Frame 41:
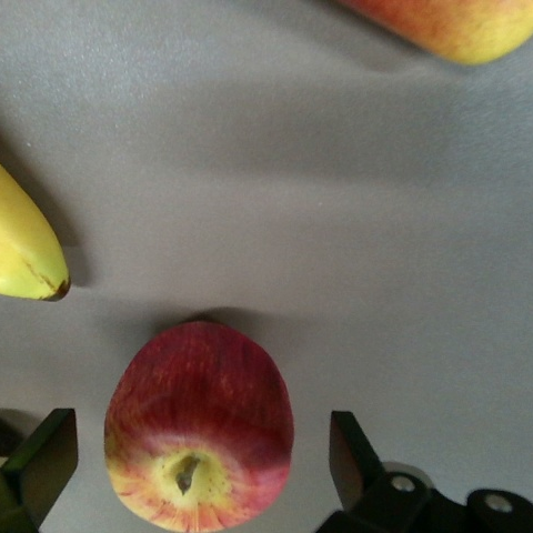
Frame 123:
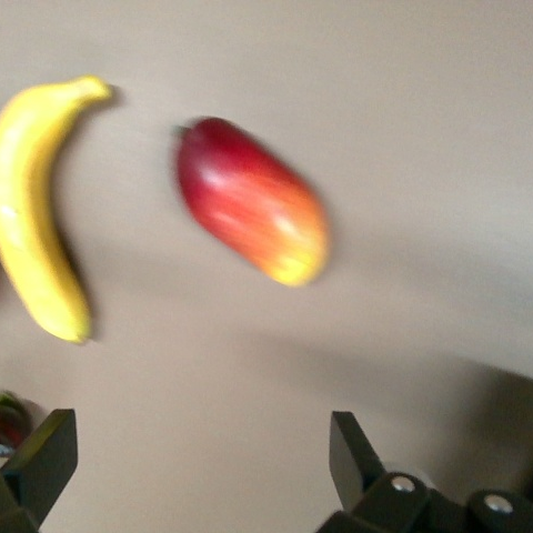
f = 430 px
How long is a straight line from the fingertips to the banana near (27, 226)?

21.1 cm

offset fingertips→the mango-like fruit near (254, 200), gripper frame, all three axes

right 2.5 cm, up 9.6 cm, forward 9.6 cm

